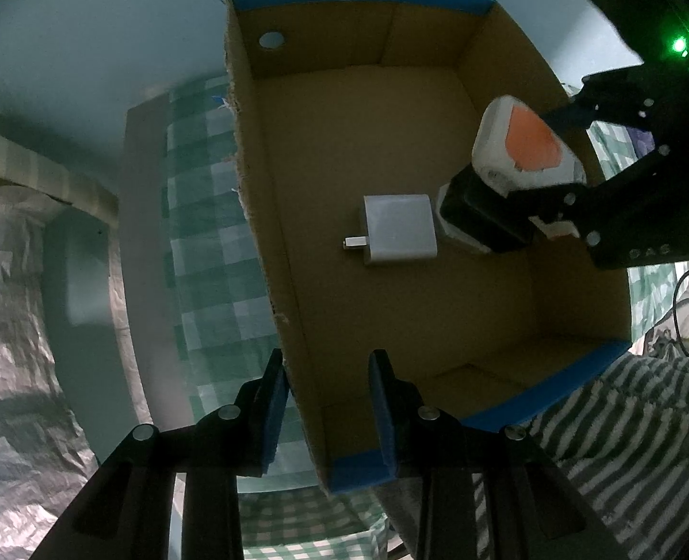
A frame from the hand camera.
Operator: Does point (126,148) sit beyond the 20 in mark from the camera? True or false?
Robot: False.
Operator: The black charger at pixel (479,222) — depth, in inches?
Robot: 7.3 in.
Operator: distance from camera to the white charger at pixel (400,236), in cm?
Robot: 20.1 cm.
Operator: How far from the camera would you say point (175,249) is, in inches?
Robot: 8.2 in.
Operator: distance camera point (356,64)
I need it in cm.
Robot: 23.4 cm.
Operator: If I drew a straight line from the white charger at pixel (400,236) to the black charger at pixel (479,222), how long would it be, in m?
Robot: 0.057 m.
